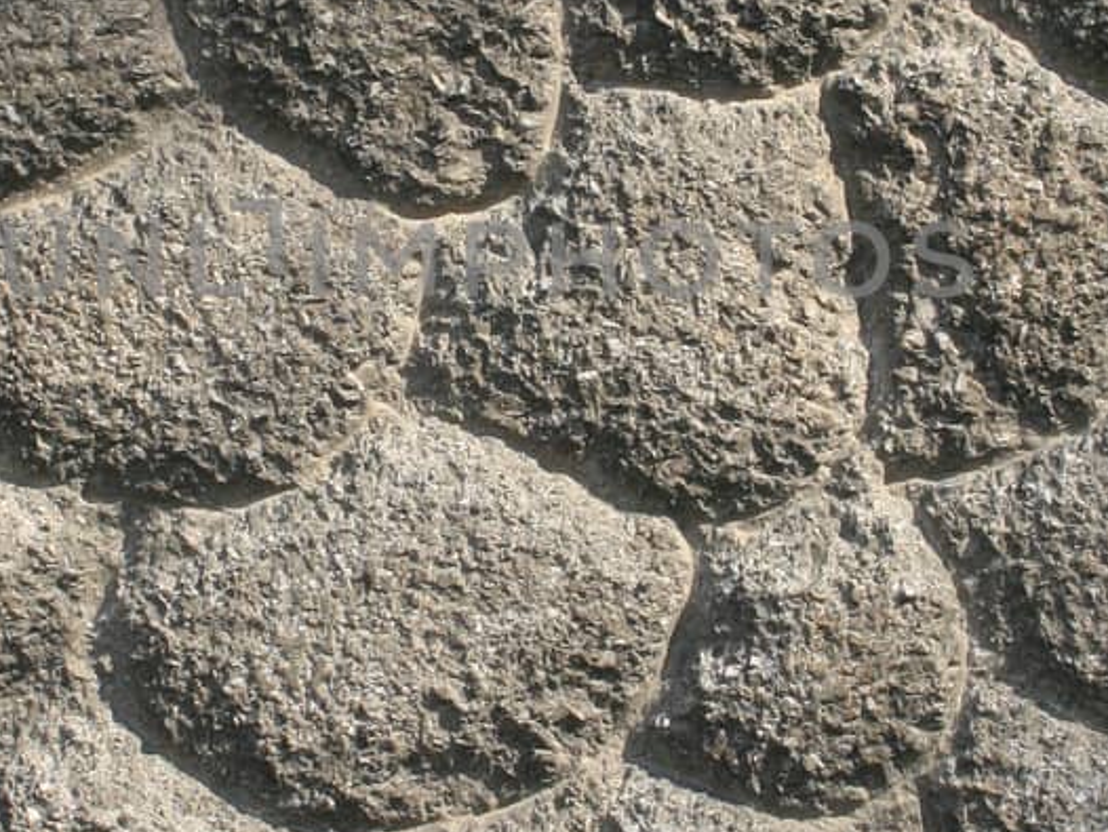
Work out how far the gray stone @ (401, 630) is from the camera's viewpoint. Give it in feet. Number only.
Answer: 4.7
Distance from the gray stone @ (401, 630) to the spot at pixel (140, 264), in feet? Number only.
Answer: 0.5
Find the depth of the spot at pixel (140, 264). Give it in feet. Number only.
Answer: 4.7
What's the camera's distance to the spot at pixel (786, 192), in feet? Number only.
Answer: 4.7
Depth of the spot at pixel (1018, 308) from the viewer, in feet? Number only.
Answer: 4.7
Find the distance between the spot at pixel (1018, 308) and the spot at pixel (624, 291). Give it in feet. Number only.
Answer: 0.4
